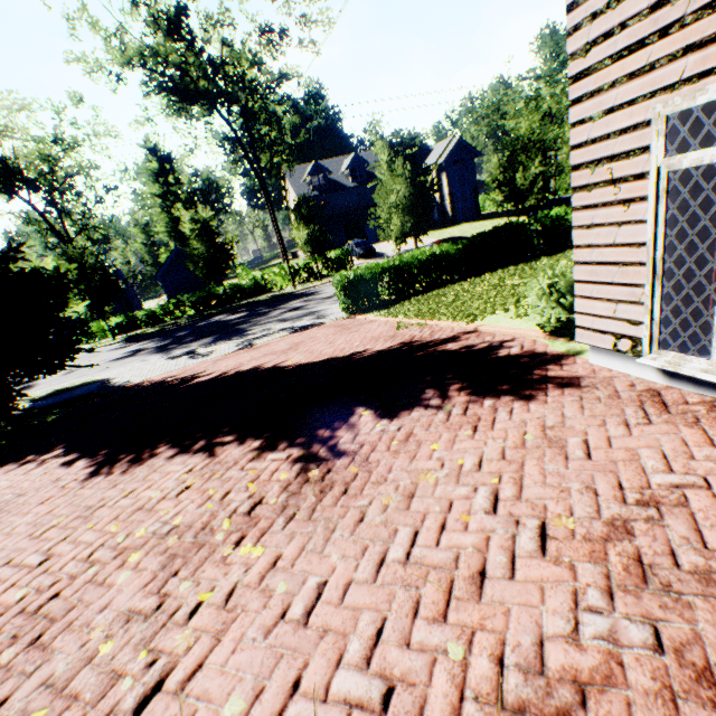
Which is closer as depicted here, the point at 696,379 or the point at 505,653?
the point at 505,653

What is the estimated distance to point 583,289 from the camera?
13.4 feet

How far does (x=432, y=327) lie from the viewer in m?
8.44

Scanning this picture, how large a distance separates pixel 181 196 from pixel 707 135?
68.3 m

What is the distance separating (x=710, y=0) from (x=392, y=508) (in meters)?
4.30

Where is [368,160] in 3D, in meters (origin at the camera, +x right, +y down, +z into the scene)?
(1.39, -25.85, 46.88)

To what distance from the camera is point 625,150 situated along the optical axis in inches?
127

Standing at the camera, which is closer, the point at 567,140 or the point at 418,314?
the point at 418,314

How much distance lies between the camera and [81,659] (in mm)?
2398

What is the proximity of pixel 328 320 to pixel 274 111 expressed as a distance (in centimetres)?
7794

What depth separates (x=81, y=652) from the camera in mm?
2447

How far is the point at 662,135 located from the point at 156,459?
22.1 ft

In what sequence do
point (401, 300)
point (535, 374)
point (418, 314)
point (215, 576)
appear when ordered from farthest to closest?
point (401, 300) → point (418, 314) → point (535, 374) → point (215, 576)

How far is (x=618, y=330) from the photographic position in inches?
152

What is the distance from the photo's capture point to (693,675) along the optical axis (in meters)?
1.58

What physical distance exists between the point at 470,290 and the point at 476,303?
264 centimetres

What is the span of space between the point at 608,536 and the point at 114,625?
136 inches

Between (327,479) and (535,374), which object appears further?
(535,374)

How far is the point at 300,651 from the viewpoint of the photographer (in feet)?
6.86

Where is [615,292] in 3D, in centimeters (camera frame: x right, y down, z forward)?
(269, -68, 374)

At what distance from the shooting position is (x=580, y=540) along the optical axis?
230cm

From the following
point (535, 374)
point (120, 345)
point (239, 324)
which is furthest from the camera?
point (120, 345)

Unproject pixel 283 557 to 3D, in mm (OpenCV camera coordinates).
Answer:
(-579, 1555, 2787)
